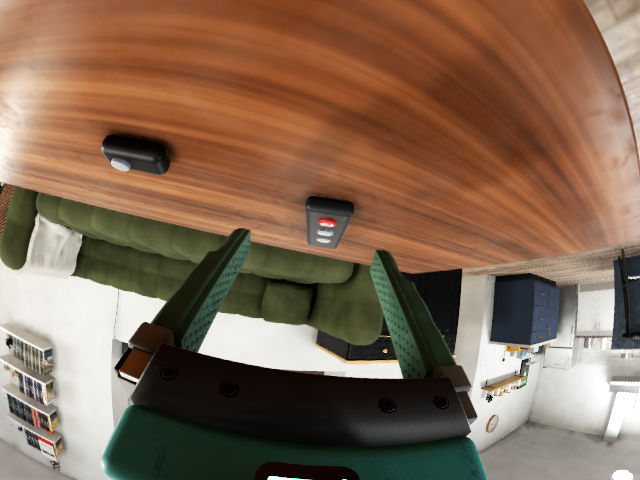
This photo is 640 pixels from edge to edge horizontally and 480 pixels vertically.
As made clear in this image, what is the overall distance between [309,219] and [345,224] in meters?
0.04

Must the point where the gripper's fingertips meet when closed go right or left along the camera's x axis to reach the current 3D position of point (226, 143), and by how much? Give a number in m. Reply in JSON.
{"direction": "left", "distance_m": 0.059}

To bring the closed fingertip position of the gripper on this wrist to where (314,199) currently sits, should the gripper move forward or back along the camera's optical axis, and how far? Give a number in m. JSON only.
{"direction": "forward", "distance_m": 0.063}

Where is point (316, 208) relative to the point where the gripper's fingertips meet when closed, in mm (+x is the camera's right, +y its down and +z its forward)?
(2, -35, 61)

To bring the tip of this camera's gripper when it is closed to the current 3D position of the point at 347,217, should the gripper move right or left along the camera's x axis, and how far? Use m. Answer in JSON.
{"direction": "right", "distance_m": 0.030}

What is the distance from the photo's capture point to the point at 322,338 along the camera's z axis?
6.058 ft

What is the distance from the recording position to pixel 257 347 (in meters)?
1.78

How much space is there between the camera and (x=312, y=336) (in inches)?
76.78

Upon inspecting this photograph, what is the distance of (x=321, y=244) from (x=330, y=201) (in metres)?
0.14

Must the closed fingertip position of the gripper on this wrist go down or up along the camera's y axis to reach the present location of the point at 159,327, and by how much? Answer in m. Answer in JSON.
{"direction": "down", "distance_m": 0.021}

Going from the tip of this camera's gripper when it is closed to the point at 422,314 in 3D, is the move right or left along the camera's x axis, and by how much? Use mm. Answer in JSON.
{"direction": "right", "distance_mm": 50}

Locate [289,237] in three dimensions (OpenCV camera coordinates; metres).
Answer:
(-0.049, -0.004, 0.418)

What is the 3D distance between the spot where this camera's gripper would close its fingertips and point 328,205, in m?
0.07

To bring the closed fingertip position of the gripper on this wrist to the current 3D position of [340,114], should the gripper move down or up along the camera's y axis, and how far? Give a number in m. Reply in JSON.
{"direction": "up", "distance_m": 0.072}

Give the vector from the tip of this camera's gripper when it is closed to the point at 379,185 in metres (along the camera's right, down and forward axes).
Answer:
(0.051, -0.050, 0.028)

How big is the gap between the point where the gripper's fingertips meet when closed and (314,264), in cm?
93.7

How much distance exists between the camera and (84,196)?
0.33 m

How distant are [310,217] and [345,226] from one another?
1.53 inches

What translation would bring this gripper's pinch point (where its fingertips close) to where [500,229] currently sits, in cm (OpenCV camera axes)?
(20.2, -1.9, 6.9)

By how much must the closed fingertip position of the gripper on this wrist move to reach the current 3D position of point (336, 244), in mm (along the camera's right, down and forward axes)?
(27, -1, 181)
